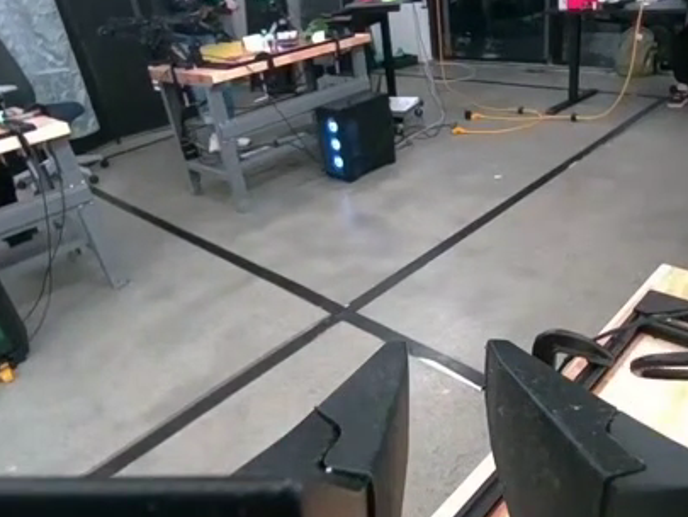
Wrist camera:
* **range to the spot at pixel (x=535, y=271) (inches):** 98.6
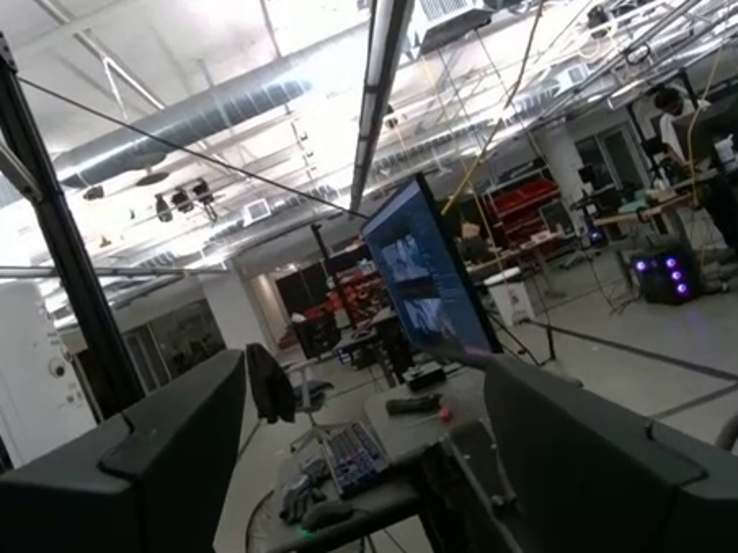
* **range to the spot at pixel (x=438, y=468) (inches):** 20.7
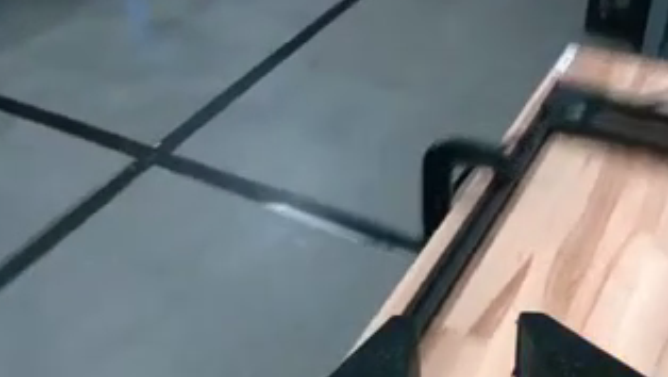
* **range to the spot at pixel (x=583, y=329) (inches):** 20.9
